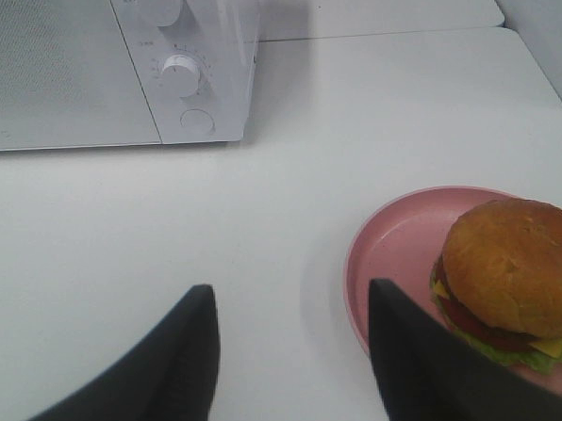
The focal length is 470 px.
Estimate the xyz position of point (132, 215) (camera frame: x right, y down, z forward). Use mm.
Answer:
(-148, 4, 472)

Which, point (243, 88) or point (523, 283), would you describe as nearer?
point (523, 283)

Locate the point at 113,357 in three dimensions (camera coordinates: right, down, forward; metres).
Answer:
(-0.131, 0.115, 0.380)

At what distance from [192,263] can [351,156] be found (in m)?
0.206

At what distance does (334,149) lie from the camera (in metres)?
0.520

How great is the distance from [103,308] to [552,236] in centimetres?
34.4

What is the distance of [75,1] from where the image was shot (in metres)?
0.406

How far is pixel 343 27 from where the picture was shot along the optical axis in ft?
2.272

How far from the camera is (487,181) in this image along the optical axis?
0.477 metres

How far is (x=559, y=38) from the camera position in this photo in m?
0.534

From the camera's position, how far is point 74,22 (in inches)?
16.58

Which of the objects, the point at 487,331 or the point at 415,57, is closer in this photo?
the point at 487,331

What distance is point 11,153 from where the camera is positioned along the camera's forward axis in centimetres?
55.0

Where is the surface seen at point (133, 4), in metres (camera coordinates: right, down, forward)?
(-0.128, -0.179, 0.406)

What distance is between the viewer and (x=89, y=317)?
0.402 m

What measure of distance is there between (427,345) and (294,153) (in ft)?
1.442

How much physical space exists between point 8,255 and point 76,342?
126 mm

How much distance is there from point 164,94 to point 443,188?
28.9 cm

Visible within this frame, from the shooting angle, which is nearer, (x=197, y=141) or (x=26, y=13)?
(x=26, y=13)

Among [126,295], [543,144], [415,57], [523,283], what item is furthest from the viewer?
[415,57]

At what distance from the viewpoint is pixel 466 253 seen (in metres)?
0.313

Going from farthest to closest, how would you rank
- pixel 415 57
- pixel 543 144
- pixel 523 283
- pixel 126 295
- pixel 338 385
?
pixel 415 57
pixel 543 144
pixel 126 295
pixel 338 385
pixel 523 283

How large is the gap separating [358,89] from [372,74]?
37 millimetres
